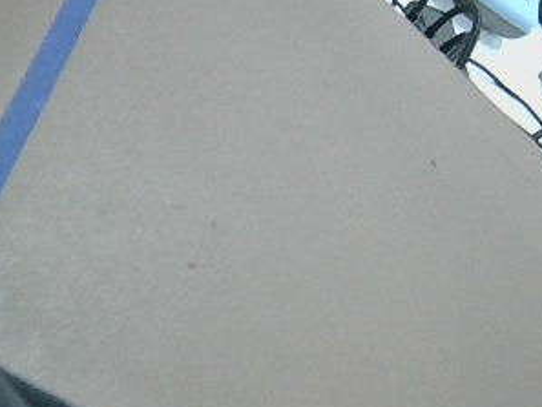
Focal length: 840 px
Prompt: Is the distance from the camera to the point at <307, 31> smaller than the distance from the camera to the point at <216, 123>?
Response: no

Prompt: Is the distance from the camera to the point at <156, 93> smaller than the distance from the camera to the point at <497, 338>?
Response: yes

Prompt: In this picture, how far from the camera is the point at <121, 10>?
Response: 0.306 m

